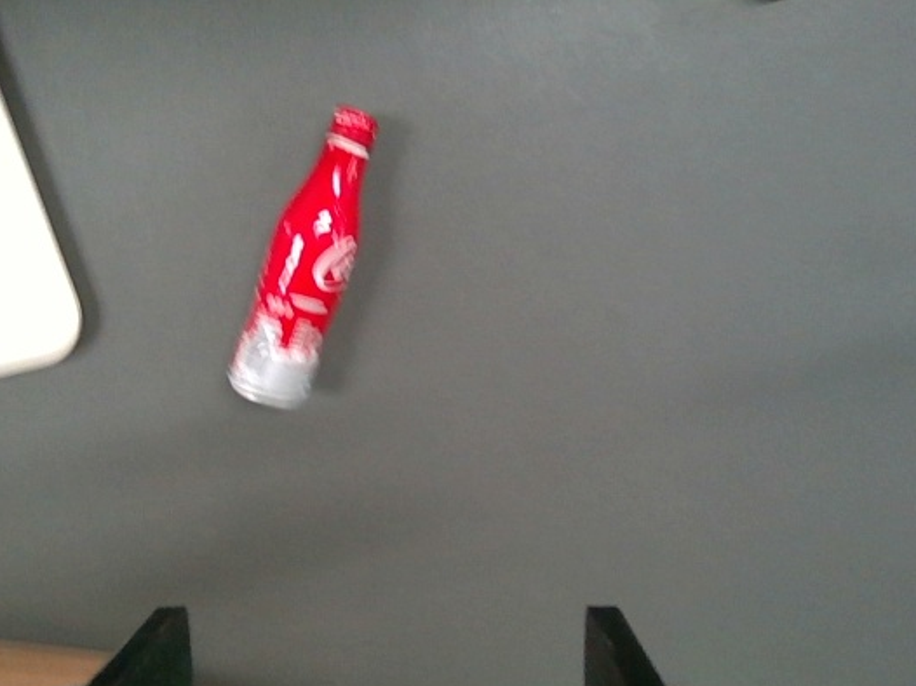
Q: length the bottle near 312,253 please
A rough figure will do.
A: around 19 cm
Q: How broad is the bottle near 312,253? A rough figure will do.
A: around 5 cm
